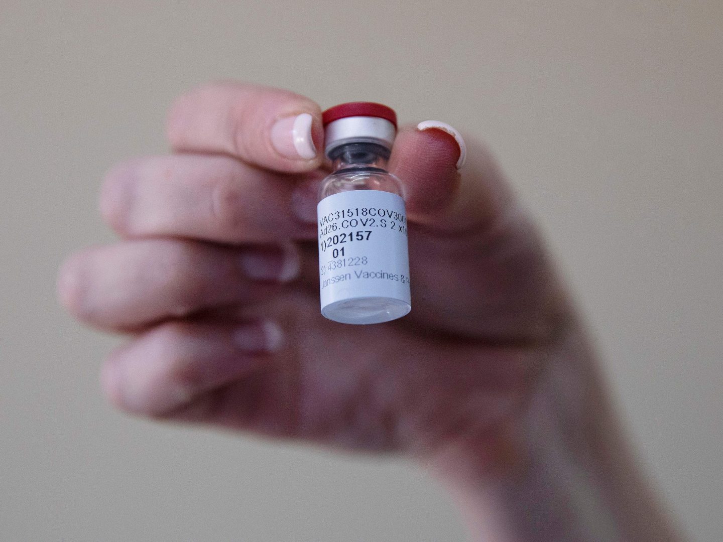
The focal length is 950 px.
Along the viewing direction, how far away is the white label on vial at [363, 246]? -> ~6.1 in.
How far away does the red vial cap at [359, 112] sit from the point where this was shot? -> ~6.5 in.
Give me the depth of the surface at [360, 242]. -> ~6.1 in.
